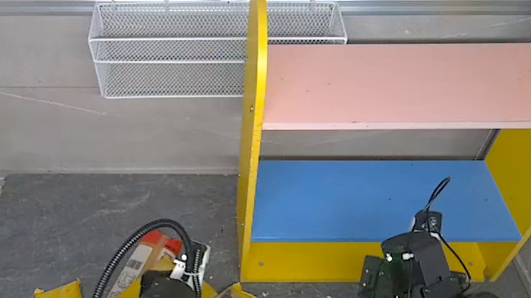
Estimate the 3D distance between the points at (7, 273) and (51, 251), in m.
0.10
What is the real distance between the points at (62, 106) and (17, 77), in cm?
10.5
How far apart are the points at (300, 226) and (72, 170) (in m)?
0.61
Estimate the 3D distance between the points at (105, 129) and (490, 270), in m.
0.85
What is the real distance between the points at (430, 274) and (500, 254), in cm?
46.6
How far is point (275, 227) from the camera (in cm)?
91.7
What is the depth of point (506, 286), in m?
1.04
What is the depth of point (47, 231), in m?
1.13
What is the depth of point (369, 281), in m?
0.76
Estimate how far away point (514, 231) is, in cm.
95.1
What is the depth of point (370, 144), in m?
1.21
